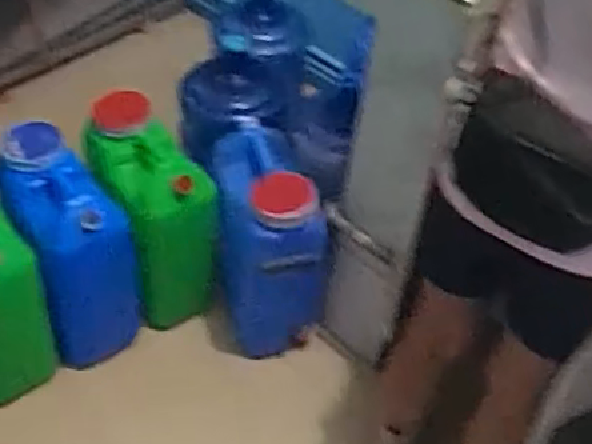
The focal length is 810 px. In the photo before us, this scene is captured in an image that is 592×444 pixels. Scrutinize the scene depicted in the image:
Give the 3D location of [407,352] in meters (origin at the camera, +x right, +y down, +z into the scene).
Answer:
(0.207, 0.243, 1.530)

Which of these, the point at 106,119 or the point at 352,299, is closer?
the point at 352,299

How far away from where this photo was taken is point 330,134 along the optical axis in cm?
168.4

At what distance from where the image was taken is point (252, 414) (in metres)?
1.682

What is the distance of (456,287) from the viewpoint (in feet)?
3.922

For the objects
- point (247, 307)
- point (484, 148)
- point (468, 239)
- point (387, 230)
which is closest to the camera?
point (484, 148)

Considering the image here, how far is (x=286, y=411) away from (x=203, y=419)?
6.72 inches

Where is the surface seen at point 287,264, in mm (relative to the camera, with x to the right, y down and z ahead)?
(-17, 81, 1551)

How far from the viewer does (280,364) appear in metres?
1.698

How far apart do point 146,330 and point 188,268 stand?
19.2 centimetres

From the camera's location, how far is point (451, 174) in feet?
3.110

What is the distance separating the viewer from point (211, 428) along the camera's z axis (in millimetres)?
1668

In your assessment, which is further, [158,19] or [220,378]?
[158,19]

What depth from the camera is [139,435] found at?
5.421 ft

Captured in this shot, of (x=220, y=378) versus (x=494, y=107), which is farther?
(x=220, y=378)

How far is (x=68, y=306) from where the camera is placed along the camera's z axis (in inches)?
61.91

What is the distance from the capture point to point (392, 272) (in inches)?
58.48

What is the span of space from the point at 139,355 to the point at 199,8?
4.567 feet

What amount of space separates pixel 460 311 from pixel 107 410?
0.740m

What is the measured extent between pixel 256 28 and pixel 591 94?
1249 mm

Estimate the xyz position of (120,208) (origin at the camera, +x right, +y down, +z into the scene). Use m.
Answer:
(-0.337, -0.026, 1.545)

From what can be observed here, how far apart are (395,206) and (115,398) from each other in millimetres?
701

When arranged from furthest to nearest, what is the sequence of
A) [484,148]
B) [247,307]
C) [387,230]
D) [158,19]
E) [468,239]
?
[158,19] > [247,307] > [387,230] > [468,239] > [484,148]
